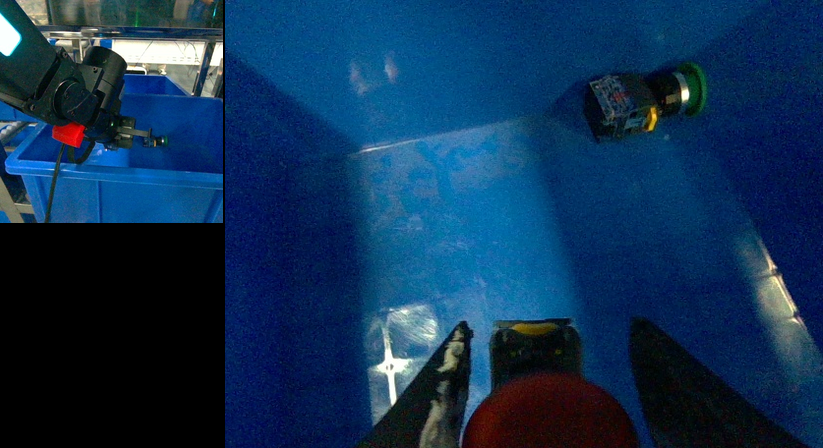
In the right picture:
Prompt: How far does the red button located at (550, 427) lie from the point of view of this shot?
[A] 68 mm
[B] 129 mm
Response: A

Prompt: What's the left-right separation from the fingertips to the red button located at (550, 427)?
Response: left by 3 mm

